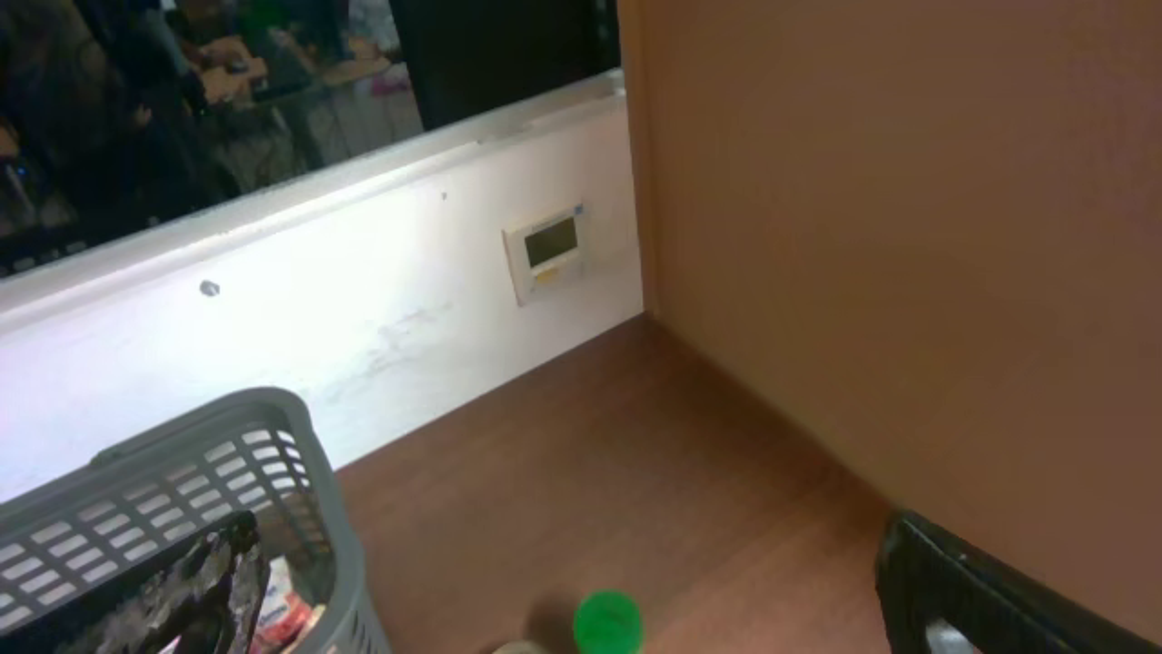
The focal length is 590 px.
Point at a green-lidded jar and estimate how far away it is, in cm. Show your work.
Location: (607, 618)
Edge pixels: (574, 622), (641, 622)
Size in pixels = 641 - 574 = 67 px
Physical size: about 6.4 cm
Distance = focal length * physical size / size in pixels = 590 * 6.4 / 67 = 56.4 cm
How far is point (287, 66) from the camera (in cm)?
103.0
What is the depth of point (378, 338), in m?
0.775
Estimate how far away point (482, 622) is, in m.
0.656
